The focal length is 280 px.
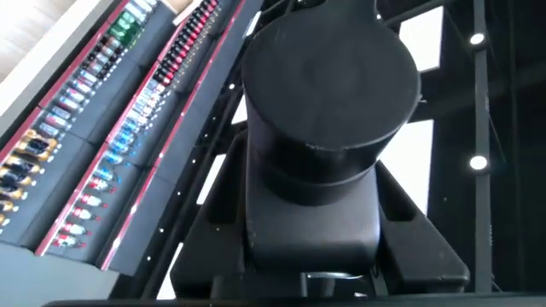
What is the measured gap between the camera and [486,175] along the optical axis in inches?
108.46

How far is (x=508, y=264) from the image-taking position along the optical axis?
2525 millimetres
